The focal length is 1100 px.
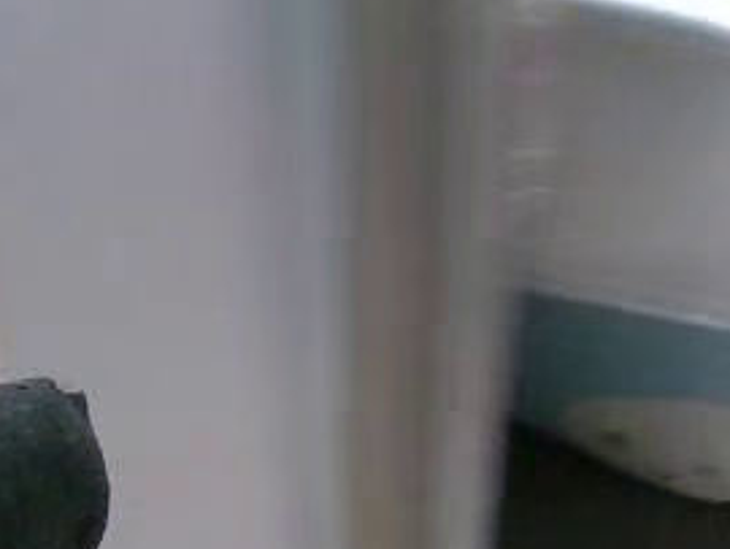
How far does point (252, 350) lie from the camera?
26.3 centimetres

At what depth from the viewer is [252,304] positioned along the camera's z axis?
0.256 m

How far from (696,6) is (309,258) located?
137 millimetres

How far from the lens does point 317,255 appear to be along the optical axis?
0.254 metres

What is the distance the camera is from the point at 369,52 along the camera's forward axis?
0.761ft

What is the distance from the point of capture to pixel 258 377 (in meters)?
0.267

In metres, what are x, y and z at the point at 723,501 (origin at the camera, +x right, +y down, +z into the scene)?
(0.194, 0.123, 0.590)

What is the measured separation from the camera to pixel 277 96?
0.756ft

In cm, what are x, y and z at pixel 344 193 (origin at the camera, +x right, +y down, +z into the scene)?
(-0.5, -1.8, 24.8)

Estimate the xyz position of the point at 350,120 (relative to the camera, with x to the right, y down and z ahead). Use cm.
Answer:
(-0.3, -3.3, 23.9)

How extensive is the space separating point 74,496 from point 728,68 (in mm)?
274

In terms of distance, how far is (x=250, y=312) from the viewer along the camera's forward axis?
0.842ft

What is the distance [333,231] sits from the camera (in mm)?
252

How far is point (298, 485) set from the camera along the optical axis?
0.291 meters
